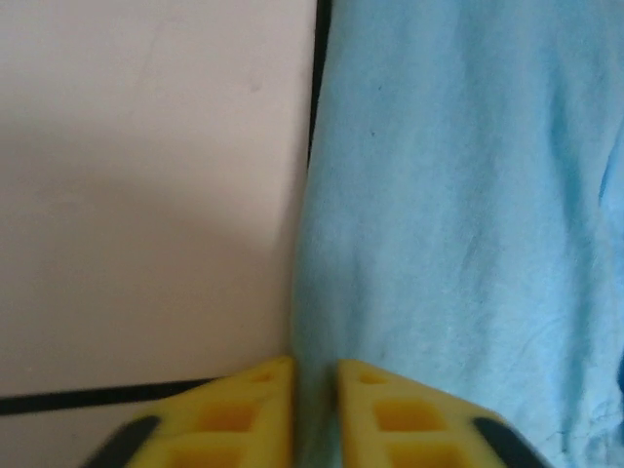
Query: For the log: distance between point 20,88 and point 584,209 in inches?
Result: 5.7
Query: Need depth of point 584,209 from the camera. In inches, please.
Result: 4.6
Query: Does point 357,423 fall at a range of less than 6 in from the camera? Return a boolean.
Result: true
Query: By how much does the camera's distance to point 410,138 exceed its distance to point 20,88 in inches?
Result: 1.0
